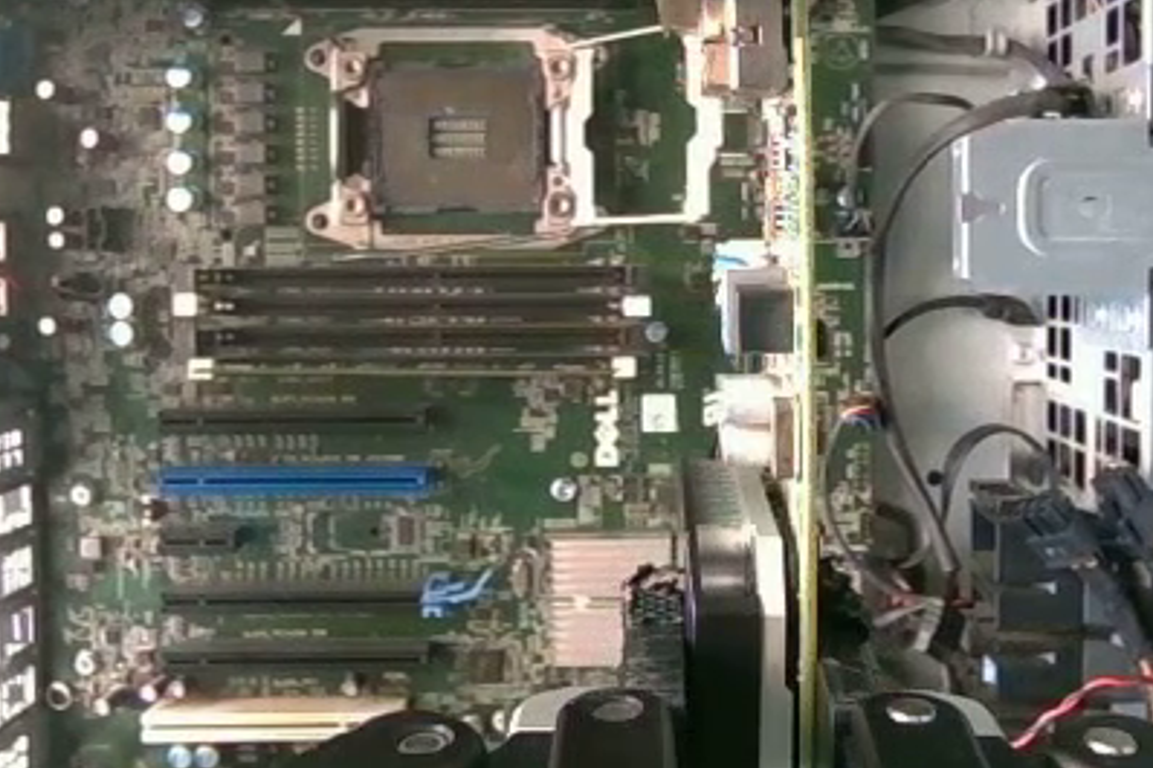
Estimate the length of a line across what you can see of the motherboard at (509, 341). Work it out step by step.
True size ≈ 28.1 cm
Opposite edges: (35, 355), (860, 332)
Apparent size = sqrt((860 - 35)^2 + (355 - 332)^2) = 825 px
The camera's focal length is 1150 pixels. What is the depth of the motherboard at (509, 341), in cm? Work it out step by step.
Distance = focal length * true size / apparent size = 1150 * 28.1 / 825 = 39.2 cm
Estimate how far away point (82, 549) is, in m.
0.386
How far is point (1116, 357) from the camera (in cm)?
34.2
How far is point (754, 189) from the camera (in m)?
0.388
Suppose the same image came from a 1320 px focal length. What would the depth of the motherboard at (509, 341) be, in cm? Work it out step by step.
Distance = focal length * true size / apparent size = 1320 * 28.1 / 825 = 45.0 cm
